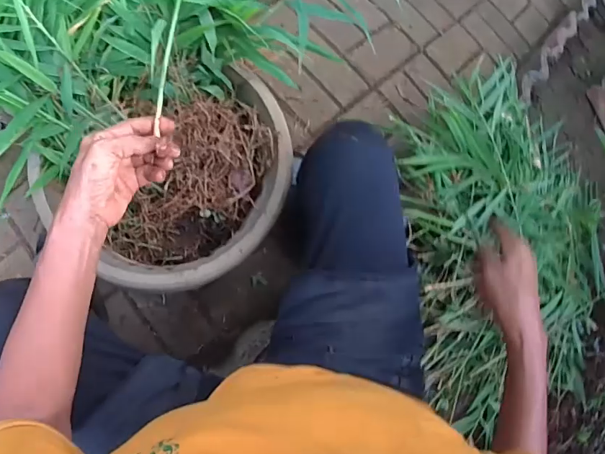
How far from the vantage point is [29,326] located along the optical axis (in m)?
0.33

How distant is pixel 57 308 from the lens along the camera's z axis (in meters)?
0.35

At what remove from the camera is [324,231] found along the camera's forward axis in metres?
0.50

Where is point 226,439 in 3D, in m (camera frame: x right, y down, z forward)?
(-0.040, 0.134, 0.256)

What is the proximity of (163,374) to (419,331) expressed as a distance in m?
0.32

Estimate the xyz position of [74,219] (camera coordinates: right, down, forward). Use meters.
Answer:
(-0.206, -0.007, 0.364)

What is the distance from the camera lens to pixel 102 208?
14.86 inches

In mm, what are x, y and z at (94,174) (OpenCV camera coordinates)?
(-185, -48, 364)

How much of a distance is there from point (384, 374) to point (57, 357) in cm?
35.0

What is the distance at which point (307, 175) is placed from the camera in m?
0.55

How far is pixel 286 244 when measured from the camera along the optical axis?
36.98 inches

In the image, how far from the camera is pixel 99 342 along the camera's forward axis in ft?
1.46

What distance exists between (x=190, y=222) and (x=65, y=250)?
1.227 feet

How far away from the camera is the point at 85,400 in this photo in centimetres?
41.8

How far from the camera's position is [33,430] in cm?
28.3
